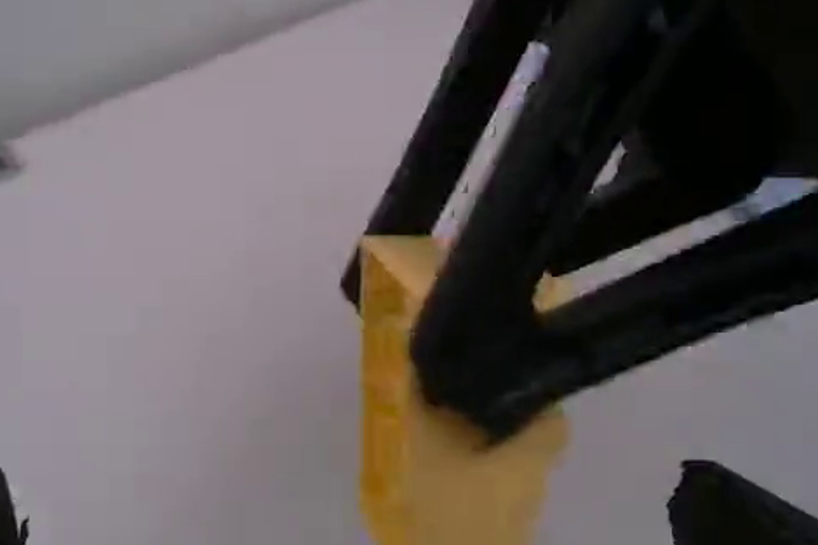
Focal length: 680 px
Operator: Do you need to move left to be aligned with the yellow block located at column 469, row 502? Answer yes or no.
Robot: No
